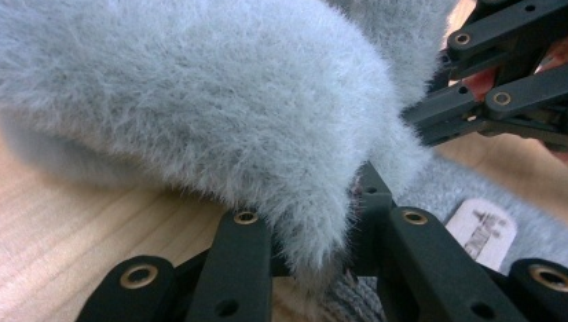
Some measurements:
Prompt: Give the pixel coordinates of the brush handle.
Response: not in this picture

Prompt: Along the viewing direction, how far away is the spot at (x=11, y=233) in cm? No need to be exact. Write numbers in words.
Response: ten centimetres

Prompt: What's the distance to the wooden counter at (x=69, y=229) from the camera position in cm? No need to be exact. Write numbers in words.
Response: eleven centimetres

